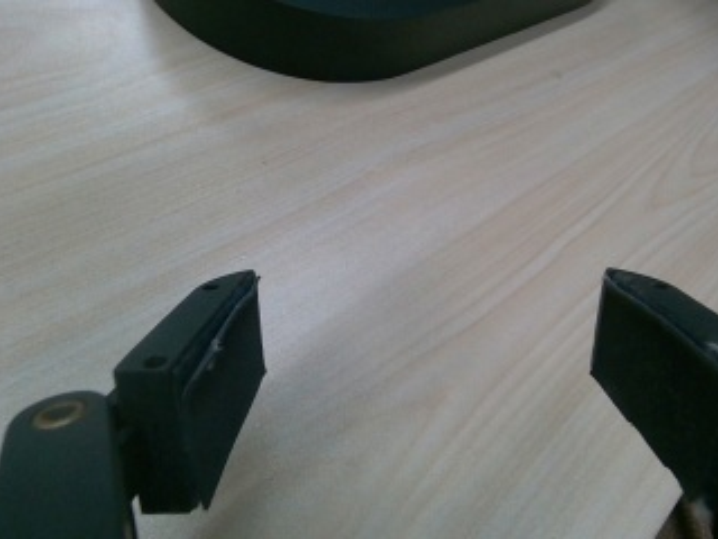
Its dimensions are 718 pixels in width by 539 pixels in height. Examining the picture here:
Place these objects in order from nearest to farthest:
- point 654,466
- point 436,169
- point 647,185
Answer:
point 654,466
point 436,169
point 647,185

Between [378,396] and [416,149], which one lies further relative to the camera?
[416,149]

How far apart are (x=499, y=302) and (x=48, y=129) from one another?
0.511 feet

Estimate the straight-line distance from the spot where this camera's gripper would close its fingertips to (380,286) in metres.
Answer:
0.04

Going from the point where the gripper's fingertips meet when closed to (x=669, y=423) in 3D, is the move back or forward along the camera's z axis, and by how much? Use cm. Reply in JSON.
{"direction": "back", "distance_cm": 3.8}

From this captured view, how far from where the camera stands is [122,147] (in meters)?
0.16

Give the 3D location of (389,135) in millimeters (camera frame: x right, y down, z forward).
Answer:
(12, -52, 191)

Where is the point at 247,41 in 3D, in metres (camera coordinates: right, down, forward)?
(-0.041, -0.084, 0.181)

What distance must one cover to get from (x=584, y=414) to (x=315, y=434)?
0.283 ft

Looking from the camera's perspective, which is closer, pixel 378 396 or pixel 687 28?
pixel 378 396

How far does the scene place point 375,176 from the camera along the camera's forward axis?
0.18m

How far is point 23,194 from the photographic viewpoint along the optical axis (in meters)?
0.14

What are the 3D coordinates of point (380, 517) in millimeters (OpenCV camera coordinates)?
(6, 64, 125)

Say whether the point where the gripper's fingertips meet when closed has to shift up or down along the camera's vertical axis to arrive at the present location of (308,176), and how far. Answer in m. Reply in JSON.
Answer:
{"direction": "up", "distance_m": 0.040}

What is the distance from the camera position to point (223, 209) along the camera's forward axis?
15.8 cm

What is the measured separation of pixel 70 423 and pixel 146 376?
0.034 feet

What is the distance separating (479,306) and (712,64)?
255 mm

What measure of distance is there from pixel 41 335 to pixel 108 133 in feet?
0.23

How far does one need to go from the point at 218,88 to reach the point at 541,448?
16.4cm

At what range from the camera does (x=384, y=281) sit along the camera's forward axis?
159mm

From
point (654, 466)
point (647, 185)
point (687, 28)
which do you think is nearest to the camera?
point (654, 466)

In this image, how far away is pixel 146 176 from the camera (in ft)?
0.51

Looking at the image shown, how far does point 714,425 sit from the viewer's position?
0.07 m

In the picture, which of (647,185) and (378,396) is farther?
(647,185)

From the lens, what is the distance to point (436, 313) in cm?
15.7

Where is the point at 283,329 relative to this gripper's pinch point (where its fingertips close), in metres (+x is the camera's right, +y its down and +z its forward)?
(-0.037, 0.010, 0.030)

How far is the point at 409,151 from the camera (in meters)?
0.19
